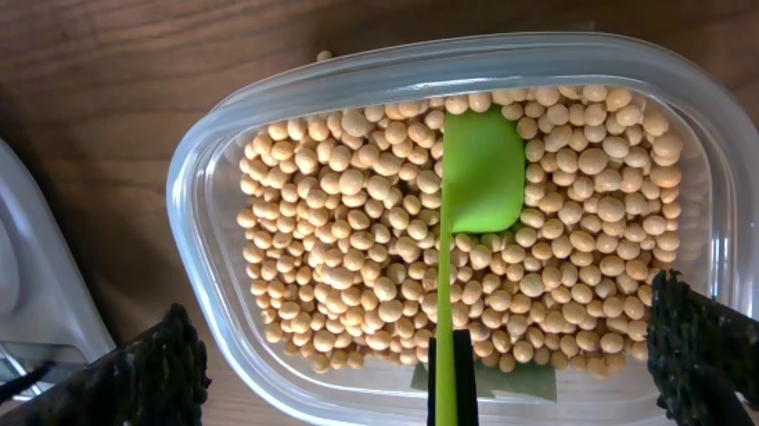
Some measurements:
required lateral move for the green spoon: Right.
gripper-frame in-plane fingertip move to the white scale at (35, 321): Left 22.4 cm, down 11.9 cm.
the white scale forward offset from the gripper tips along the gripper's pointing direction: 13.2 cm.
